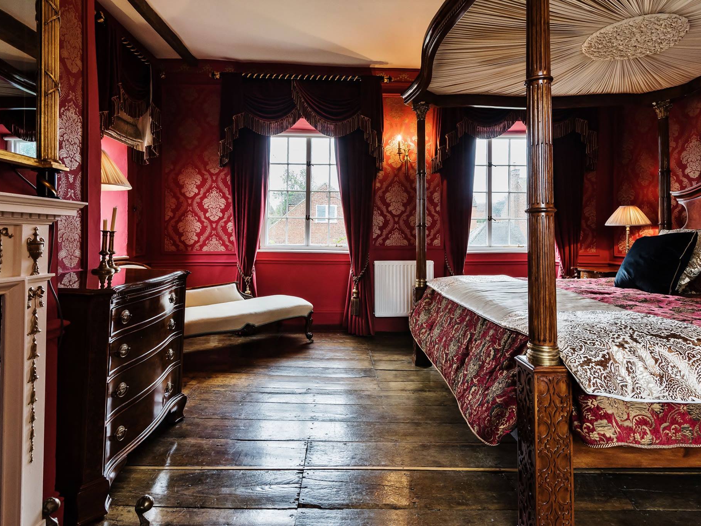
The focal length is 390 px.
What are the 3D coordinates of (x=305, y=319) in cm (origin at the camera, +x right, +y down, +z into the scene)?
(-47, 60, 417)

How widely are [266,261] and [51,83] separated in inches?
130

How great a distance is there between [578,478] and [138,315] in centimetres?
208

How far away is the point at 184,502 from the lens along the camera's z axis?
1.59m

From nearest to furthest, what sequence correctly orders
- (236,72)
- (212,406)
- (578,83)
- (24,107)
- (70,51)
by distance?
1. (24,107)
2. (70,51)
3. (212,406)
4. (578,83)
5. (236,72)

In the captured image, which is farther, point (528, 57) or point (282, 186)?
point (282, 186)

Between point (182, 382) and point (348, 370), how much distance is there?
128 cm

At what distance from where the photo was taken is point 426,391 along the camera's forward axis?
277 centimetres

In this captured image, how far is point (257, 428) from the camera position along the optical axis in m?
2.22

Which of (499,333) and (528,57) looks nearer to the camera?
(528,57)

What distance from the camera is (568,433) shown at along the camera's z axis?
1.30m

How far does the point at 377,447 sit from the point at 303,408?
647 mm

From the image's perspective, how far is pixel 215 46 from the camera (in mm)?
4054

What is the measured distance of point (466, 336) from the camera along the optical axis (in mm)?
2182

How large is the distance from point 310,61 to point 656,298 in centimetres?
389

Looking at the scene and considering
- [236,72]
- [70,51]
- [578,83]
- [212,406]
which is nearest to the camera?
[70,51]

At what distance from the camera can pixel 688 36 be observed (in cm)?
242

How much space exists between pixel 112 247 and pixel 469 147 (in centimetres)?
386

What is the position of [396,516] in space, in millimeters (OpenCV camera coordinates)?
(176, 962, 1494)

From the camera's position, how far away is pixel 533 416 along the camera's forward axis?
1.30 m

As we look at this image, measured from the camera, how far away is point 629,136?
4.32 metres

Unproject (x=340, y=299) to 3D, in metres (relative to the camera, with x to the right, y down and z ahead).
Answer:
(-0.11, 0.43, 4.70)

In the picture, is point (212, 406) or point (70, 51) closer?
point (70, 51)
